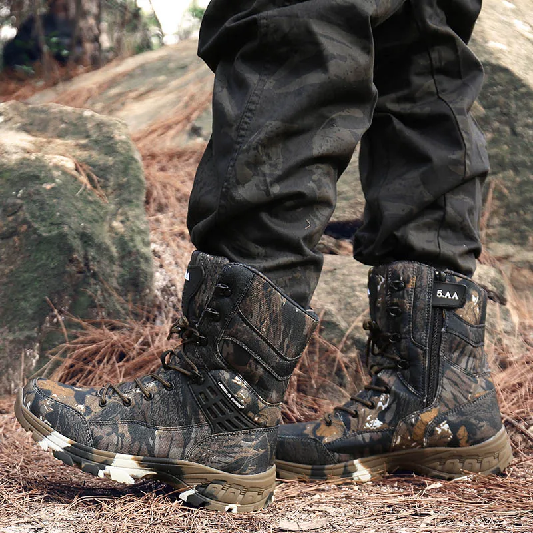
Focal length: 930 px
1. Work out how long the boot toe cap at column 55, row 410 is.
[A] 0.10 metres
[B] 0.16 metres
A
2. Work out how long the rubber outsole at column 156, row 468 is.
[A] 0.07 metres
[B] 0.15 metres
[C] 0.30 metres
[D] 0.60 metres
C
3. Work out how long the side zipper on boot at column 435, row 345 is.
[A] 0.77 metres
[B] 0.17 metres
[C] 0.36 metres
B
4. Work out how long the camouflage tactical boot at column 188, row 398 is.
[A] 0.15 metres
[B] 0.32 metres
B
5. what is distance between the side zipper on boot at column 435, row 345 and the boot toe cap at column 55, row 410
[A] 0.48 metres
[B] 0.26 metres
[C] 0.89 metres
[D] 0.14 metres
A
